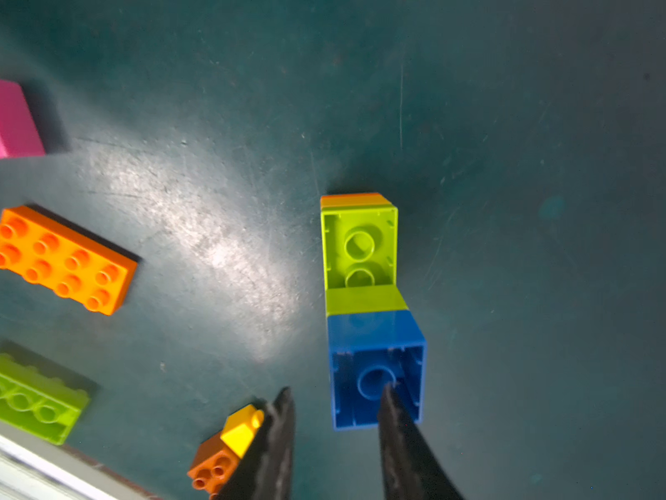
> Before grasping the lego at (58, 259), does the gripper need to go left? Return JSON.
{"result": true}
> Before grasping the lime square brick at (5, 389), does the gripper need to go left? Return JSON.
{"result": true}
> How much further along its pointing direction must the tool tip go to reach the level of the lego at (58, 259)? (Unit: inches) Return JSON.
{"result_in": 3}
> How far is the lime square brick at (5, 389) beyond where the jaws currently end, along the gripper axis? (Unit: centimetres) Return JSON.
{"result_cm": 5}
